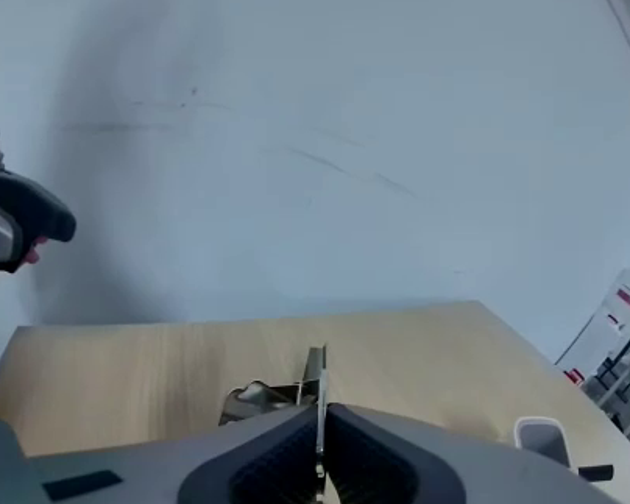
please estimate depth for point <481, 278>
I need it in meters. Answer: It's roughly 0.674 meters from the lens.
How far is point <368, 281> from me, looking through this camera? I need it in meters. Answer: Approximately 0.593 meters.
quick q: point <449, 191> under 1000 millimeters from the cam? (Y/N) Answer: Y
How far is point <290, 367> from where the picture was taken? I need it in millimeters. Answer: The camera is 264 millimeters from point <290, 367>.
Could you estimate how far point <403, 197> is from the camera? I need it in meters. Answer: Looks like 0.517 meters.
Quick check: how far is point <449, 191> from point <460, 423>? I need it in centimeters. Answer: My estimate is 50.1 centimeters.
